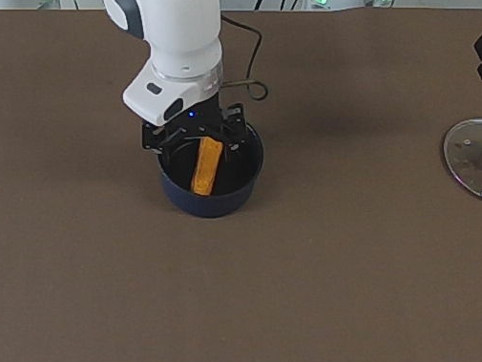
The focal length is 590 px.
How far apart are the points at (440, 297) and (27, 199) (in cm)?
66.5
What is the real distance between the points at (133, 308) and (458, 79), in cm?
75.7
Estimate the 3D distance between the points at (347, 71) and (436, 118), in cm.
18.4
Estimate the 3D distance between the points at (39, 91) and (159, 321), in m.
0.49
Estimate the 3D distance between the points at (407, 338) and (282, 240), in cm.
22.3
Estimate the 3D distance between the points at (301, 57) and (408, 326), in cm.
53.4
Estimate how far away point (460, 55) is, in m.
1.17
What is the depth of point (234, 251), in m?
0.93
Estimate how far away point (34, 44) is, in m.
1.18
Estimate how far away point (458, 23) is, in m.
1.21
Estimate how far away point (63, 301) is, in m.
0.88
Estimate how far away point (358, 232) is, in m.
0.95
